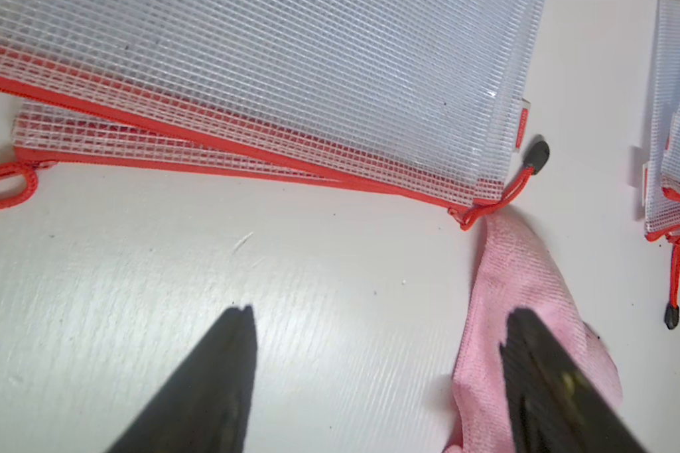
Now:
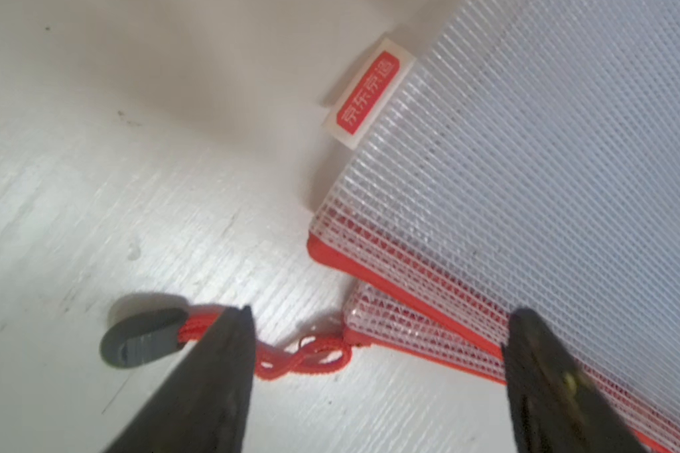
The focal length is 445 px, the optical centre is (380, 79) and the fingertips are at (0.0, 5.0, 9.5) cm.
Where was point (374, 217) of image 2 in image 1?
out of view
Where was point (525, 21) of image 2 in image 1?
out of view
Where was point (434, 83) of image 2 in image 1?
out of view
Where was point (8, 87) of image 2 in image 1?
out of view
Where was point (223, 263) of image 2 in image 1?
out of view
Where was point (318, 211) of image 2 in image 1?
out of view
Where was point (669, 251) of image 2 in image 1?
[368, 21]
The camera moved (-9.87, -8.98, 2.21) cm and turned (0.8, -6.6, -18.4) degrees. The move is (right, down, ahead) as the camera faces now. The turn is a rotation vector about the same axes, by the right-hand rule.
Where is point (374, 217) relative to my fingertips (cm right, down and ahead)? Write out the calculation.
Match in image 1: out of view, so can't triangulate
Depth by eye: about 14.1 cm
Right of the camera: about -0.2 cm
Down from the camera: about 4.1 cm
Offset = (right, down, depth) - fingertips = (-0.2, 4.1, 14.1) - (0.0, 5.0, 9.5) = (-0.2, -0.9, 4.6) cm
Between the fingers? no
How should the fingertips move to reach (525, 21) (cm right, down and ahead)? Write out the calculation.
Match in image 1: out of view, so can't triangulate
Depth by eye: about 14.0 cm
Right of the camera = (x - centre x) * depth / focal length = (525 - 380) * 14.0 / 445 = 4.6 cm
Down from the camera = (y - centre y) * depth / focal length = (21 - 79) * 14.0 / 445 = -1.8 cm
Offset = (right, down, depth) - fingertips = (4.6, -1.8, 14.0) - (0.0, 5.0, 9.5) = (4.6, -6.8, 4.5) cm
Between the fingers? no
